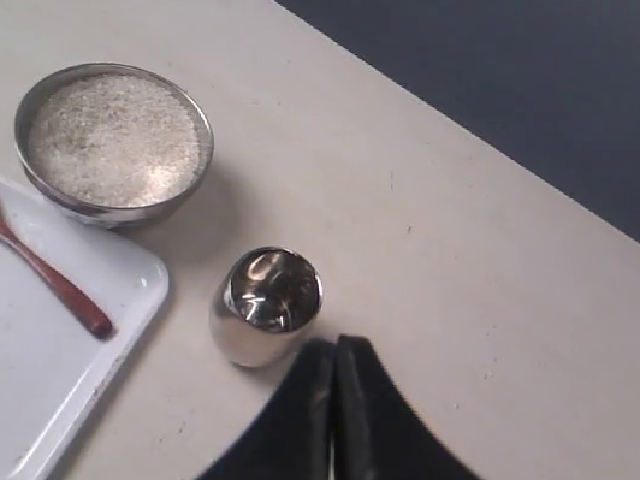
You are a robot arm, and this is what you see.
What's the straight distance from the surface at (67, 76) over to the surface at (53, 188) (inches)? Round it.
Around 4 inches.
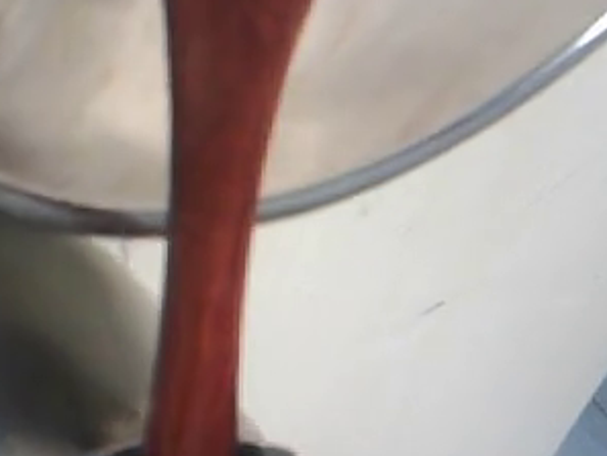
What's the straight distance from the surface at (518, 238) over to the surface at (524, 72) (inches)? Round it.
Around 9 inches.
